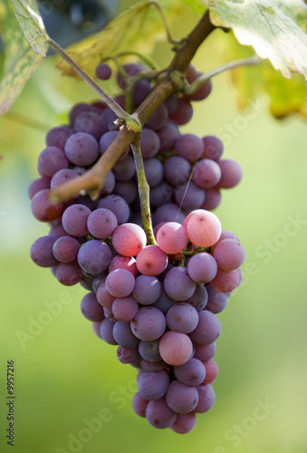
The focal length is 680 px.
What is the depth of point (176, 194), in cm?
35.6
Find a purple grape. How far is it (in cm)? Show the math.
Location: (181, 398)
Endpoints: (168, 387), (195, 407)
Size in pixels = sqrt((195 - 168)^2 + (407 - 387)^2) = 34 px
Actual size ≈ 1.6 cm
Depth = focal length * actual size / size in pixels = 680 * 1.6 / 34 = 32.0 cm
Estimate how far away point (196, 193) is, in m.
0.354
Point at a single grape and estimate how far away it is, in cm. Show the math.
Location: (148, 323)
Endpoints: (139, 338), (158, 309)
Size in pixels = sqrt((158 - 139)^2 + (338 - 309)^2) = 35 px
Actual size ≈ 1.6 cm
Depth = focal length * actual size / size in pixels = 680 * 1.6 / 35 = 31.1 cm
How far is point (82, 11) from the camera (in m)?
0.411
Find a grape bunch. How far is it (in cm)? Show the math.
Location: (135, 270)
Endpoints: (102, 63), (184, 430)
Size in pixels = sqrt((184 - 102)^2 + (430 - 63)^2) = 376 px
Actual size ≈ 17.8 cm
Depth = focal length * actual size / size in pixels = 680 * 17.8 / 376 = 32.2 cm
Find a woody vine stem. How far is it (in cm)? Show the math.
Location: (137, 119)
Endpoints: (59, 202), (207, 12)
Size in pixels = sqrt((207 - 59)^2 + (202 - 12)^2) = 241 px
Actual size ≈ 10.9 cm
Depth = focal length * actual size / size in pixels = 680 * 10.9 / 241 = 30.8 cm
